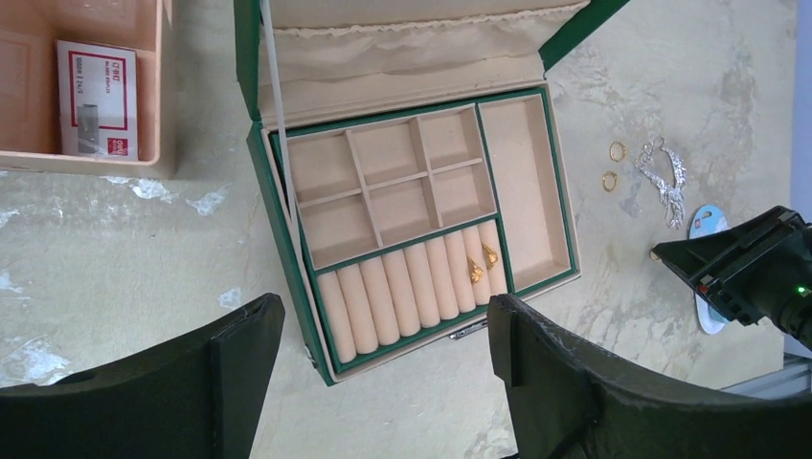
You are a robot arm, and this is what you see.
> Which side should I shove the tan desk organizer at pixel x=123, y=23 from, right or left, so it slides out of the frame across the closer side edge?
Right.
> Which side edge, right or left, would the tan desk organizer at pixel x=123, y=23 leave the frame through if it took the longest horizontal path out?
Right.
